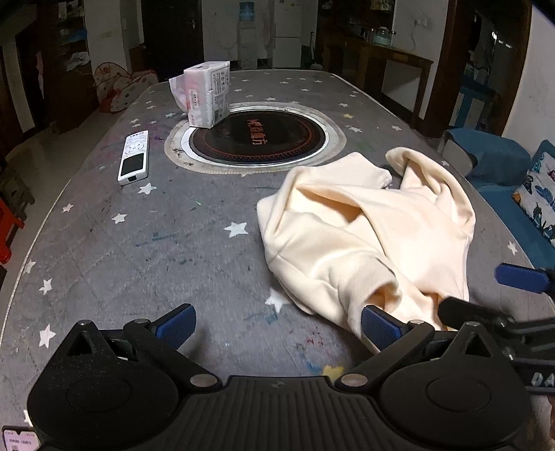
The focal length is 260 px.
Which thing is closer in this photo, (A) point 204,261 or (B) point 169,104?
(A) point 204,261

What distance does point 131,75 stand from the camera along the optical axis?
258.7cm

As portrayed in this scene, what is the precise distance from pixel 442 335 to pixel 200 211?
0.850ft

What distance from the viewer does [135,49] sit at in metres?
2.621

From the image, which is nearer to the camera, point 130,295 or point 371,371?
point 371,371

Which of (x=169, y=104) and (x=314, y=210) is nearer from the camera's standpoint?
(x=314, y=210)

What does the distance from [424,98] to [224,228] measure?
8.549 feet

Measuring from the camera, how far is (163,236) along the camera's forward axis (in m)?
0.253

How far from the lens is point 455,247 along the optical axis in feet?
0.711

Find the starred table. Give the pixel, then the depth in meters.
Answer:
[139, 243], 0.245 meters

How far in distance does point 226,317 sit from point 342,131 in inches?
15.42

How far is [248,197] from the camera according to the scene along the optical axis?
0.972 ft

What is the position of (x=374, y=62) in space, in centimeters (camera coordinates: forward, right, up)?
(231.7, 111.1, 212.1)

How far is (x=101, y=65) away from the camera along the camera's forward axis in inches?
92.95

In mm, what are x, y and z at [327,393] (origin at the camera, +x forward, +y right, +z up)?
(55, 12, -37)

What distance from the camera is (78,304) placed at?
0.629 feet

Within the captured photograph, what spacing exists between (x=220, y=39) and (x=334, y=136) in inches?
178.82

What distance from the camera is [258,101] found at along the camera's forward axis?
1.773ft
